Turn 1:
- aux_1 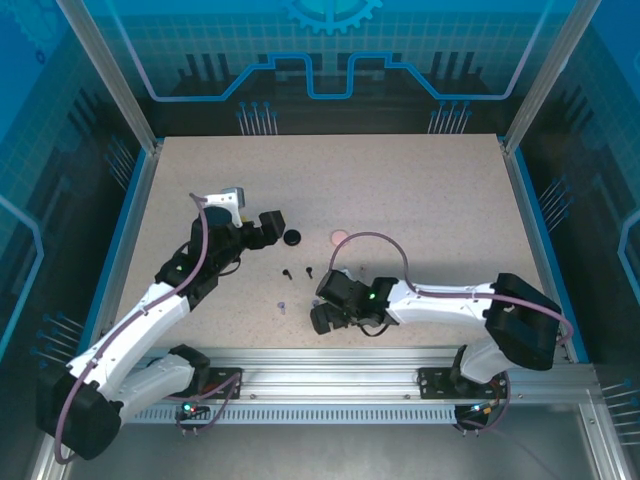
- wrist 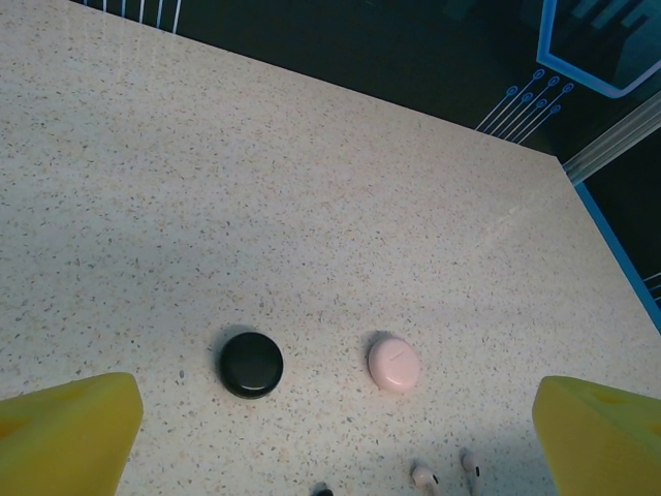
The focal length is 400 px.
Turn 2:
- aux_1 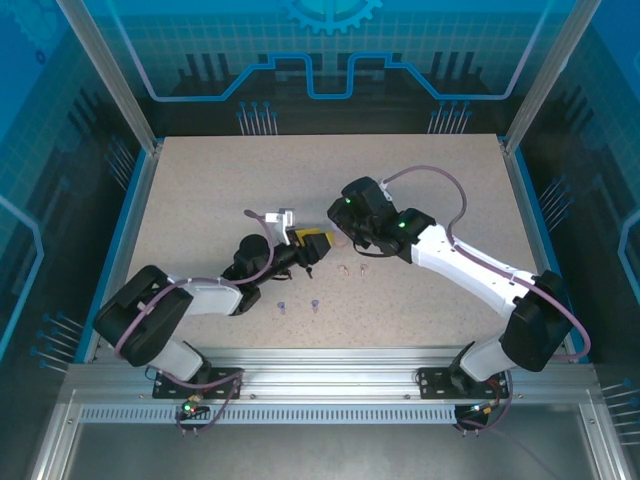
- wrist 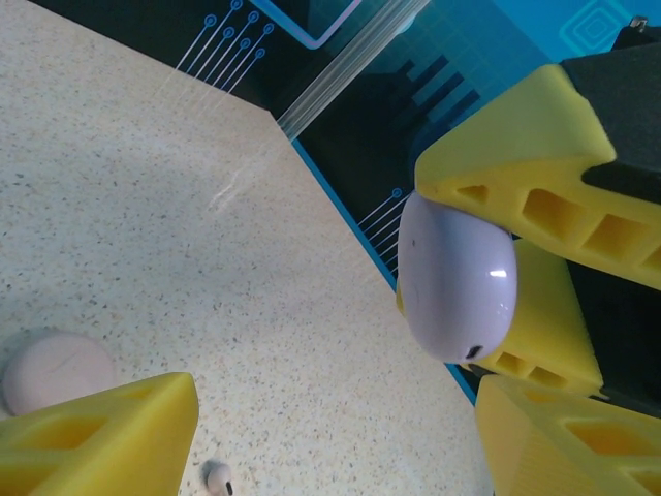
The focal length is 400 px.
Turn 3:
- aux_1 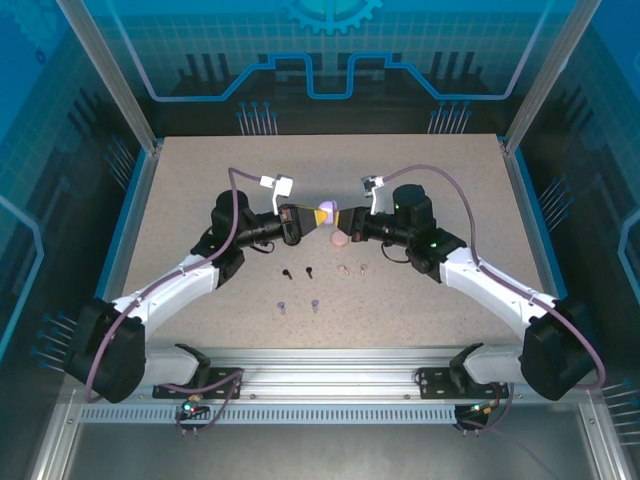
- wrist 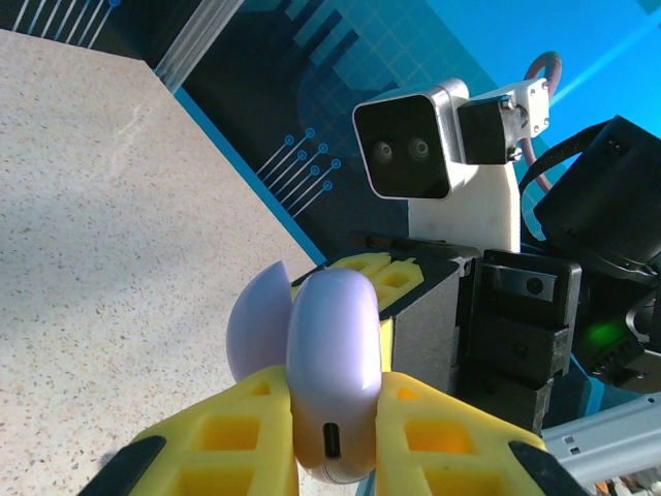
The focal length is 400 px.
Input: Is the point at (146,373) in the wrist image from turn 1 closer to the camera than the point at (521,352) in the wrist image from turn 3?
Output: no
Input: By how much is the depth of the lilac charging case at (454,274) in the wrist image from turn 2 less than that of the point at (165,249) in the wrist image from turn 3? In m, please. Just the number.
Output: 0.380
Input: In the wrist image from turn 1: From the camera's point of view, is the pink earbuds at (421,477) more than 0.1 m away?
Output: yes
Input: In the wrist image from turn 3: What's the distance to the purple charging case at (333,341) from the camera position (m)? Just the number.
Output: 0.079
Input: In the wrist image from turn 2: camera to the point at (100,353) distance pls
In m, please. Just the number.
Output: 0.217
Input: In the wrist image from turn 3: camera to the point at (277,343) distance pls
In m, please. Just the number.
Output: 0.112
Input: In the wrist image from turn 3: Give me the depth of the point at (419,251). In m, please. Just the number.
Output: 0.155
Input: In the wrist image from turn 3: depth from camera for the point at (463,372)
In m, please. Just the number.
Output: 0.154
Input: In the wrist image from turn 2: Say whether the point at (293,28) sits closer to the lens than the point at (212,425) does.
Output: no
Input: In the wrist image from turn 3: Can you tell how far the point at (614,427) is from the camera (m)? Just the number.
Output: 0.388
